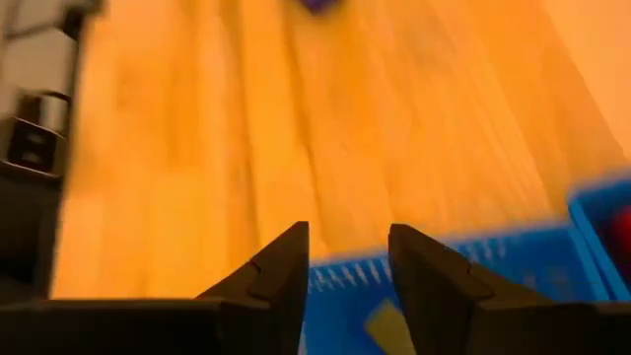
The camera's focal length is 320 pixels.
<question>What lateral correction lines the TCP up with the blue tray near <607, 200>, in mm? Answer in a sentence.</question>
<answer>The side-to-side move that centers the gripper on the blue tray near <607, 200> is 151 millimeters right.</answer>
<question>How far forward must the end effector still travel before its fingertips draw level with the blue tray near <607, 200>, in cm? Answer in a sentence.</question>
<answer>The fingertips would draw level with the blue tray near <607, 200> after a forward move of 6.4 centimeters.</answer>
